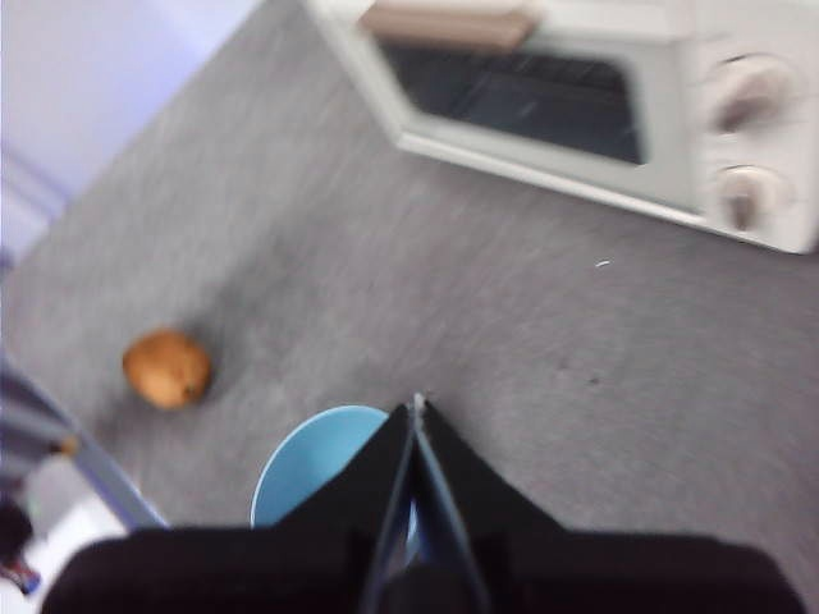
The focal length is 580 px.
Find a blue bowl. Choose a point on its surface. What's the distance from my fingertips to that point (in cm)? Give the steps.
Where the fingertips would meet: at (419, 416), depth: about 13.4 cm
Blue bowl: at (314, 462), depth: about 40.5 cm
Forward = object depth - fingertip depth = 40.5 - 13.4 = 27.1 cm
Right of the fingertips: about -7.4 cm
Down from the fingertips: about 8.5 cm
Total distance = sqrt(forward^2 + right^2 + down^2) = sqrt(27.1^2 + (-7.4)^2 + 8.5^2) = 29.3 cm
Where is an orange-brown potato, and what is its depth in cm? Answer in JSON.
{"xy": [168, 366], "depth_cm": 49.0}
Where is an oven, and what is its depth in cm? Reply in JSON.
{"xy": [602, 104], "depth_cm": 35.8}
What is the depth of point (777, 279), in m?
0.378
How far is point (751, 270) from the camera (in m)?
0.388
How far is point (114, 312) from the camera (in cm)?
64.1
